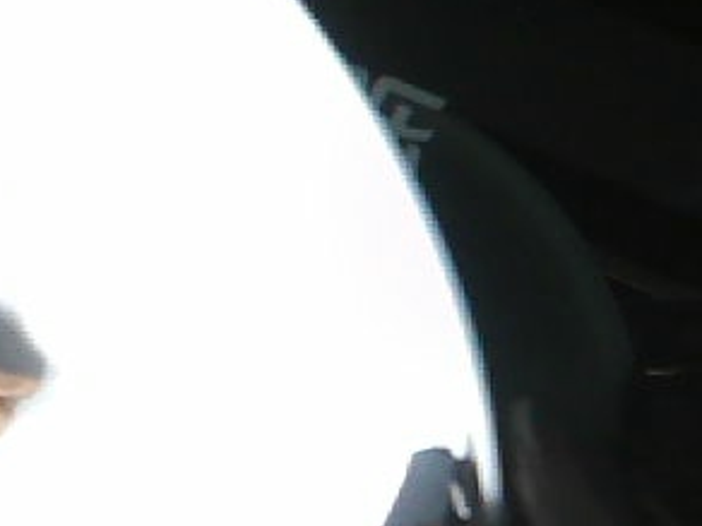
Q: Find the distance between the spot at 494,306 and the camera. Use centimeters. A rough figure will do.
A: 20 cm.
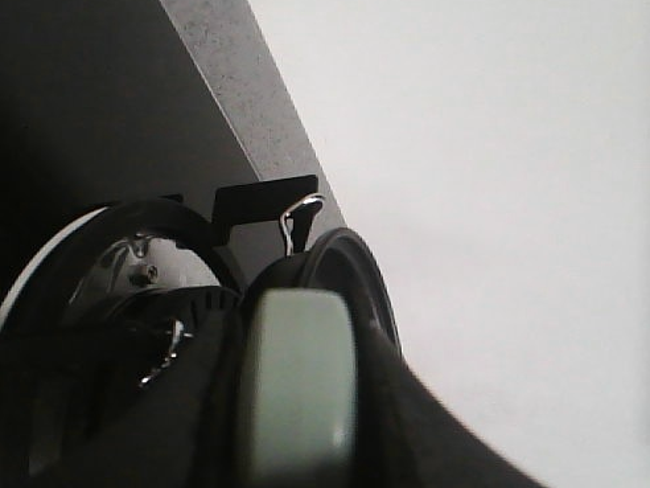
Q: Find the distance between the spot at 493,407 and the camera. Use centimeters. A rough figure will do.
A: 77 cm.
